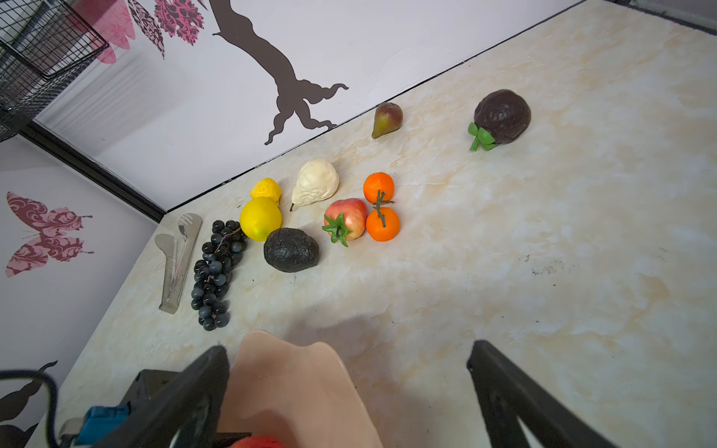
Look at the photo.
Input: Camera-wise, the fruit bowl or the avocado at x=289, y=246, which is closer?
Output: the fruit bowl
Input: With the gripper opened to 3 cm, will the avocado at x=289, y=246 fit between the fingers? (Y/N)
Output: N
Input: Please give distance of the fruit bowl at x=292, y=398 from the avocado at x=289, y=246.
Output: about 16.0 cm
